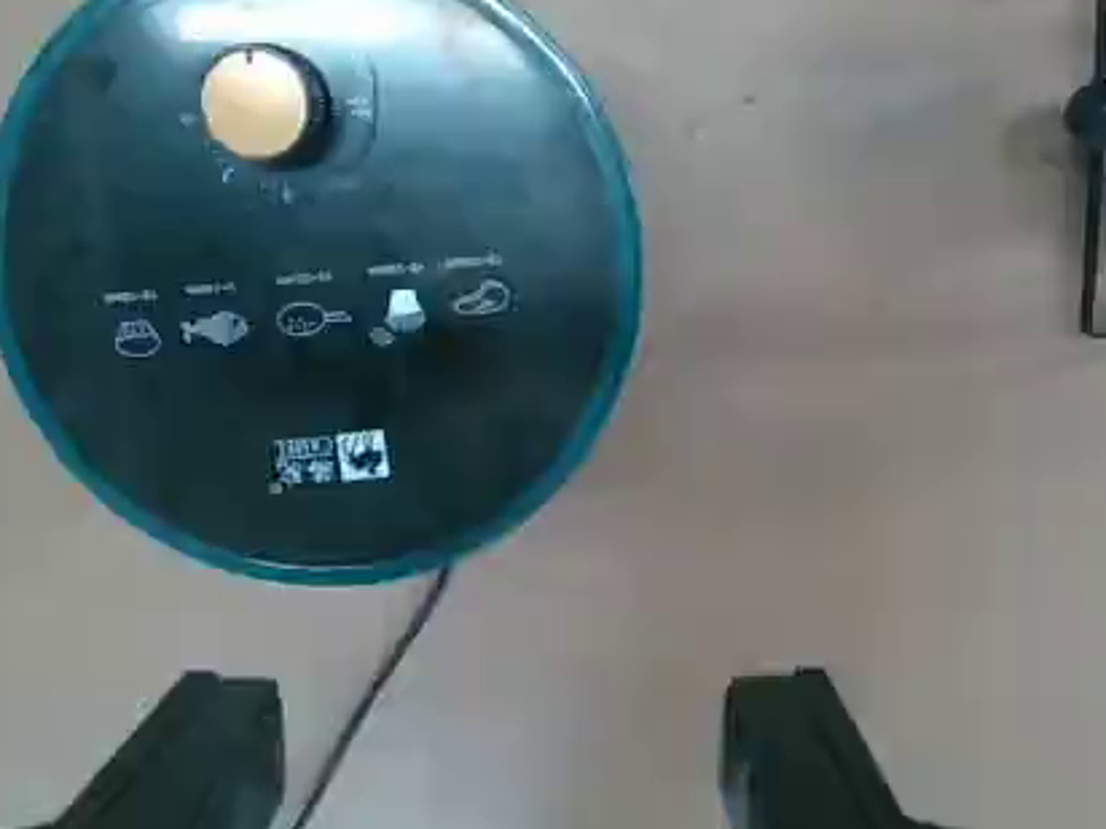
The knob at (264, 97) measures 4 centimeters across.
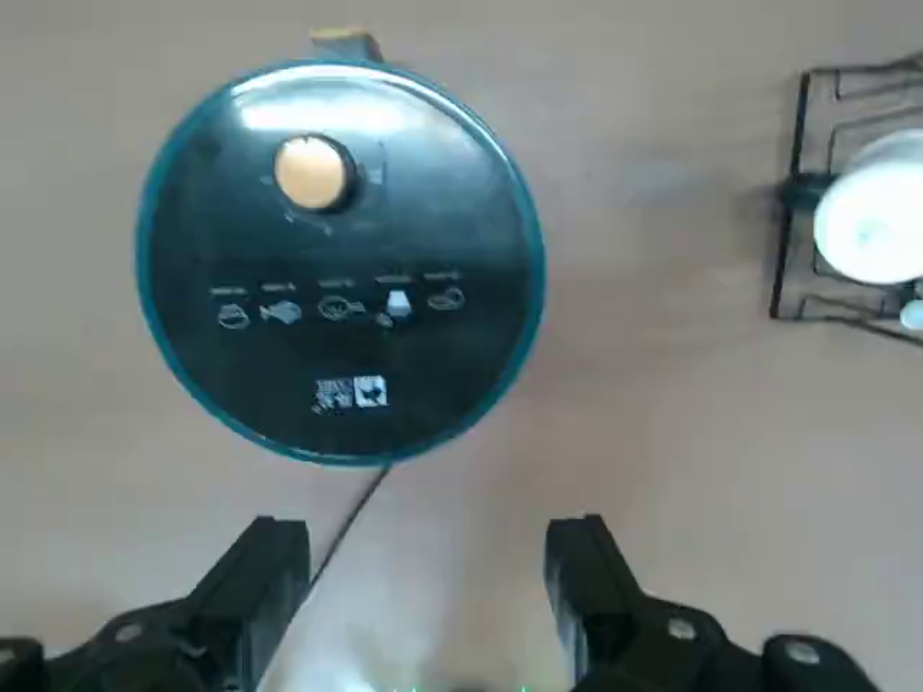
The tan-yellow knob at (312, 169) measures 3 centimeters across.
